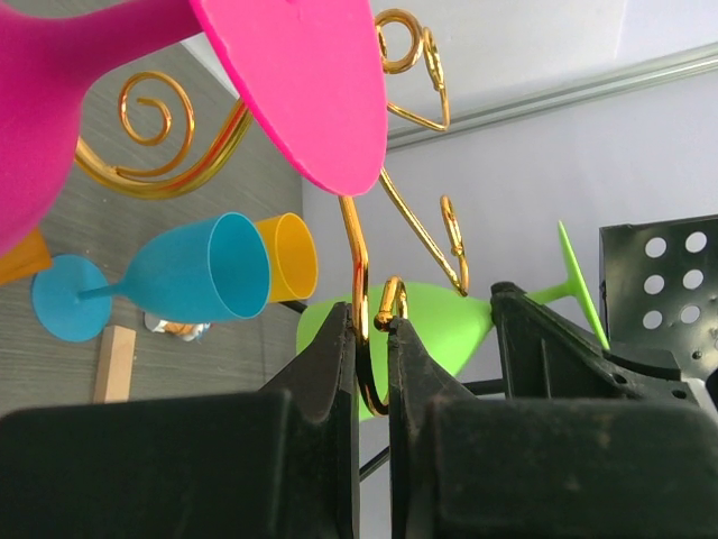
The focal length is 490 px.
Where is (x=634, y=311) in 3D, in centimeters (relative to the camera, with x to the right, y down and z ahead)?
(30.7, 4.7, 52.0)

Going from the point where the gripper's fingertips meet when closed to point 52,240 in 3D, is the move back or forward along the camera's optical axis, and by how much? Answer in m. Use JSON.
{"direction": "forward", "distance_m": 0.269}

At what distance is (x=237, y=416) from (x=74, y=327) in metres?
0.450

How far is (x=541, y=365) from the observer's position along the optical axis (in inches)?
10.69

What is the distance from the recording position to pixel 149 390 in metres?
0.486

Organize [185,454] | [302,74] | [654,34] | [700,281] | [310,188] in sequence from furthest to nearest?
[310,188]
[654,34]
[700,281]
[302,74]
[185,454]

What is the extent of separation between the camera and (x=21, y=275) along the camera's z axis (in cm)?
36.8

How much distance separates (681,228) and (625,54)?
0.408 metres

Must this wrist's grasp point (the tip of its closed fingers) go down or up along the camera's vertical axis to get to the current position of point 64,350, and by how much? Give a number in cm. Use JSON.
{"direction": "down", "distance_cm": 4.8}

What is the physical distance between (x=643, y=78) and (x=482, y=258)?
40.1cm

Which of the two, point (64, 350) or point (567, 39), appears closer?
point (64, 350)

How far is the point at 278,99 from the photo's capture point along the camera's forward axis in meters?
0.072

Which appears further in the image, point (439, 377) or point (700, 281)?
point (700, 281)

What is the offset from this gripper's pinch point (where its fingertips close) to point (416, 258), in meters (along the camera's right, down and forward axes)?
(0.097, -0.038, 0.706)

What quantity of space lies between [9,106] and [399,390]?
0.295 ft

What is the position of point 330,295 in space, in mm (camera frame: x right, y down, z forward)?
(-50, 48, 882)

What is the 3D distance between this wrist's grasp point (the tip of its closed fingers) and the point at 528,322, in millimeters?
148

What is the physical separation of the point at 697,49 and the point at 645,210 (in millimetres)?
275

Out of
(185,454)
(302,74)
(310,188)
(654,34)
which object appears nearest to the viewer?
(185,454)

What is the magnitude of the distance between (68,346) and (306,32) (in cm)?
41.7

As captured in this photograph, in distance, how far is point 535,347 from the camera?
26.9 centimetres

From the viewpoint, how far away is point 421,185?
894mm

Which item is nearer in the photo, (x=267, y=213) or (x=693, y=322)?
(x=693, y=322)

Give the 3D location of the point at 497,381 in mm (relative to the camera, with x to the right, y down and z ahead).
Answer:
(180, 144, 616)

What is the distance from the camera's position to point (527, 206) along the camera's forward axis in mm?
815

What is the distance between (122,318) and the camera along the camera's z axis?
47.2 centimetres

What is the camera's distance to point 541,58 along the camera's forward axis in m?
0.752
